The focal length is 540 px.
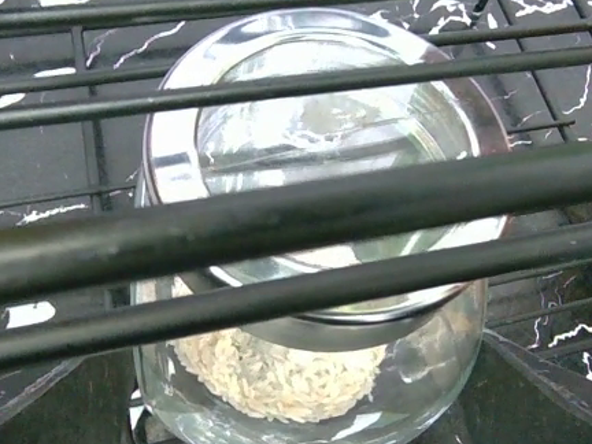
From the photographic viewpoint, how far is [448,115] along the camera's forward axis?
0.344 ft

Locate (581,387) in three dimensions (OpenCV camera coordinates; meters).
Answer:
(0.051, 0.030, 0.093)

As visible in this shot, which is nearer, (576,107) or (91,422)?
(91,422)

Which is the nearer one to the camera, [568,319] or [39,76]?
[568,319]

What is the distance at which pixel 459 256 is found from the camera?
0.069m

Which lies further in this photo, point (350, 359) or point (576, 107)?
point (576, 107)

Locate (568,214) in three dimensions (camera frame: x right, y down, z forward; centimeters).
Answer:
(12.5, -0.3, 24.6)

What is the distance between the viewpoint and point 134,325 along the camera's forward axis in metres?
0.061

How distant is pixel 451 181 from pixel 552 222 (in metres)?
0.224

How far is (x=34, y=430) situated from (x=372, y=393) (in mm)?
64

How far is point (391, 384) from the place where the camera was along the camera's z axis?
109 millimetres

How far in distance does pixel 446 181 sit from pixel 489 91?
0.254 meters

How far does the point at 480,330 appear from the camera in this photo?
123 millimetres

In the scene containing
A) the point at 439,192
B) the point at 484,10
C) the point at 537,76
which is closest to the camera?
the point at 439,192

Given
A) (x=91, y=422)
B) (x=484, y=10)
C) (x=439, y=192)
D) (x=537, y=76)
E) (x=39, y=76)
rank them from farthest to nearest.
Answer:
(x=484, y=10) > (x=537, y=76) > (x=39, y=76) > (x=91, y=422) > (x=439, y=192)

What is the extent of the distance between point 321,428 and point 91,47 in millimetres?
219

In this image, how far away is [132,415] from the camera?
0.600ft

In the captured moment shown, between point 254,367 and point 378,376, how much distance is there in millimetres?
25

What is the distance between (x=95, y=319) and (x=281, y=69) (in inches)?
2.44

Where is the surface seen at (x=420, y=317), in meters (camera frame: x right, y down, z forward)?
(0.021, 0.016, 0.091)

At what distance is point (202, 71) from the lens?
101 millimetres

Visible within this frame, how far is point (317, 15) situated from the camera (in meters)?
0.110

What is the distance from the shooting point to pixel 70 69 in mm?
252
